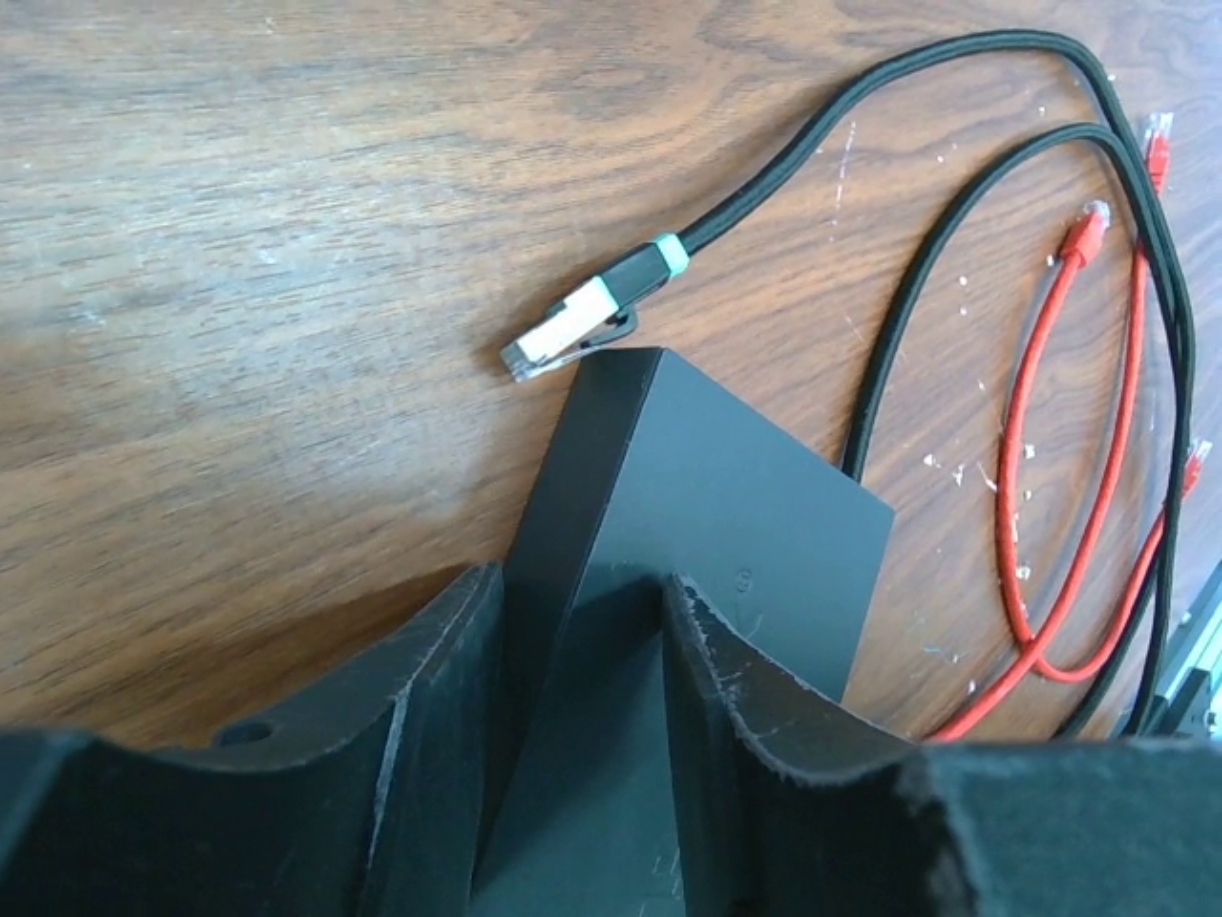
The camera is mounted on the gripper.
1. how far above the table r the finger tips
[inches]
0.6 in.
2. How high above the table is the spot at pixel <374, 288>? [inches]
0.0 in.
